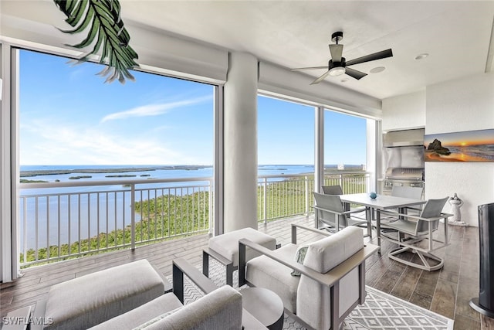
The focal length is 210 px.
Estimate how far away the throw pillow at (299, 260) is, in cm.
152.1
